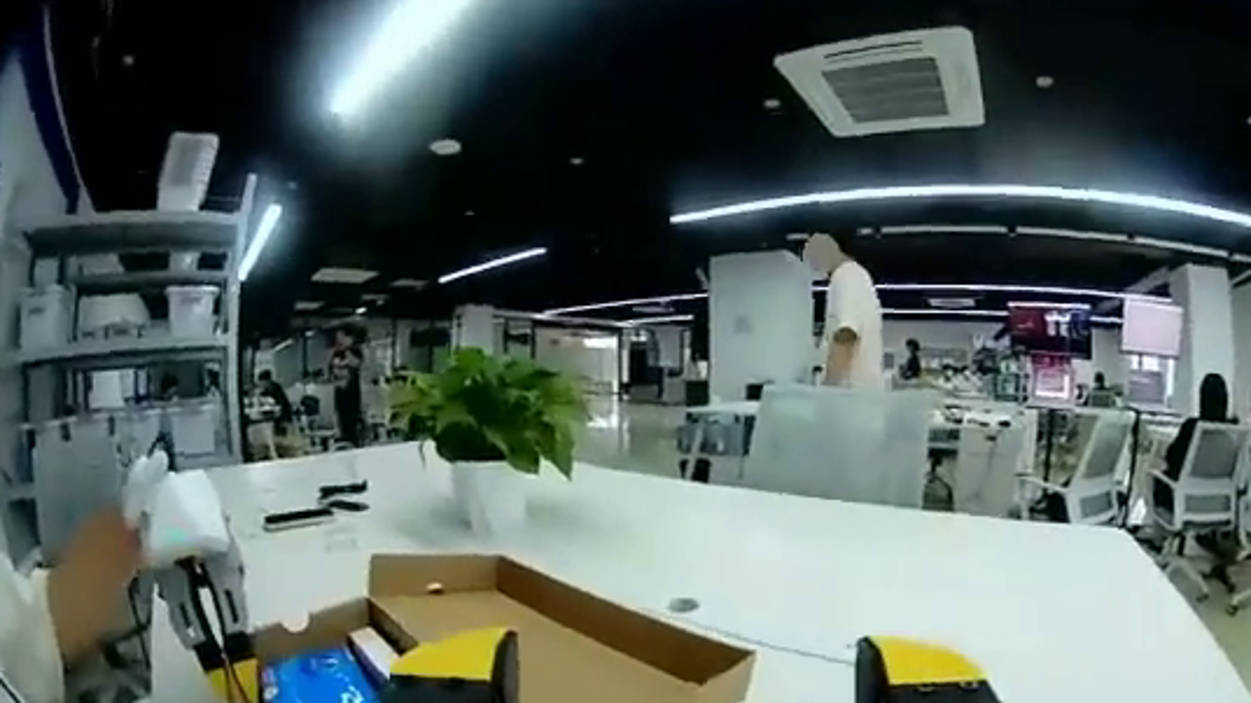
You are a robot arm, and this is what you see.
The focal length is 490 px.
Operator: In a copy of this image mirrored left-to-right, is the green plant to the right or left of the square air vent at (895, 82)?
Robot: right
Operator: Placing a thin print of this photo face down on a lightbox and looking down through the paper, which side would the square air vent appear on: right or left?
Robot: left
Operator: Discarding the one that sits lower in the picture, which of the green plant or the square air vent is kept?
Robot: the square air vent
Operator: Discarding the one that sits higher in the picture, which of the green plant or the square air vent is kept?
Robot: the green plant
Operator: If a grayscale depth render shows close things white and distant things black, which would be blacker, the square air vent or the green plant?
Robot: the square air vent
